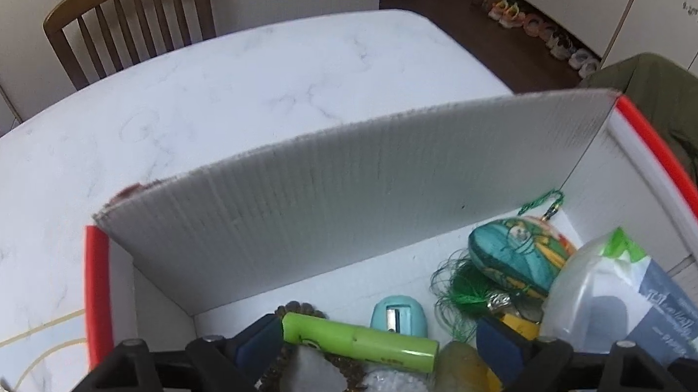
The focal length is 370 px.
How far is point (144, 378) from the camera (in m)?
0.07
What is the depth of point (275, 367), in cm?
18.3
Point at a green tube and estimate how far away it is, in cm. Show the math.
Pixel: (355, 342)
Edges: (355, 359), (361, 326)
Apparent size = √((361 - 355)² + (359 - 326)²) = 34 px
Real size ≈ 1.6 cm
Distance from the camera = focal length · real size / apparent size = 370 · 1.6 / 34 = 17.4 cm
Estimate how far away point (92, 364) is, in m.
0.08
